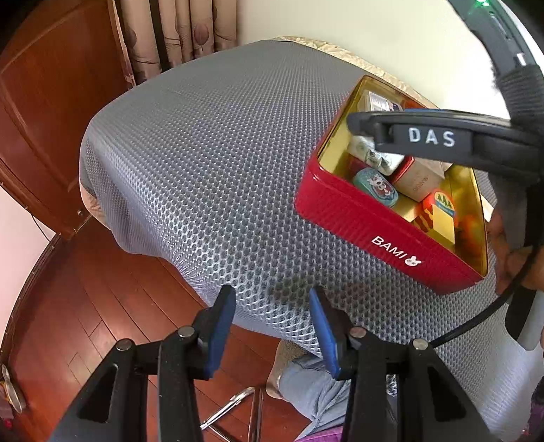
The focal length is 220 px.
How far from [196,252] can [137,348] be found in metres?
0.095

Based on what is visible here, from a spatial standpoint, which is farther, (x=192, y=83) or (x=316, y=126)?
(x=192, y=83)

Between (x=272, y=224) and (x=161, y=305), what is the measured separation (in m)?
0.638

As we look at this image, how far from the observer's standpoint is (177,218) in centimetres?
16.1

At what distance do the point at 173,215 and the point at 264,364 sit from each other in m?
0.606

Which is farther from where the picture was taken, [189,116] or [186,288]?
[186,288]

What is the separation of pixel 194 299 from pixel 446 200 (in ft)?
2.266

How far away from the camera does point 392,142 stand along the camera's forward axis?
0.247 feet

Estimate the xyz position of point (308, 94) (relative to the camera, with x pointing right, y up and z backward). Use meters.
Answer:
(0.051, 0.177, -0.262)

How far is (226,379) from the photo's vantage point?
53.1cm

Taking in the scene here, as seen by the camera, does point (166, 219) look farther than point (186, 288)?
No

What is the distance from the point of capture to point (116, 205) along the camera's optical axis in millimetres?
290

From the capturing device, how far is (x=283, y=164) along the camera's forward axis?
19.4cm

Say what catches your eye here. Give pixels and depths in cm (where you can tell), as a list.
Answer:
- red tin (381, 232): 13.3 cm
- knee (311, 387): 26.6 cm
- charger (376, 155)

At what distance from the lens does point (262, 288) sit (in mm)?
142

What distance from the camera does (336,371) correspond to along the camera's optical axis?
6.0 cm

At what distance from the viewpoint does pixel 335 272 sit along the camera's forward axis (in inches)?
5.92

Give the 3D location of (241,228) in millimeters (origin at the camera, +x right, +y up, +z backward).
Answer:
(-23, -6, -158)
